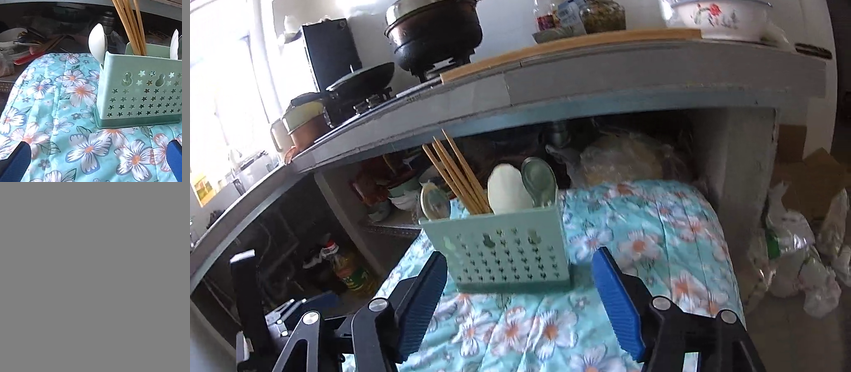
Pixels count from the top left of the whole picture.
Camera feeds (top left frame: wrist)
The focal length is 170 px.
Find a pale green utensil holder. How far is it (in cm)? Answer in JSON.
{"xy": [149, 92], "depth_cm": 27.3}
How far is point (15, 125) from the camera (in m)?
0.271
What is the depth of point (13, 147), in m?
0.240
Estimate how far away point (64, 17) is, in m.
0.729
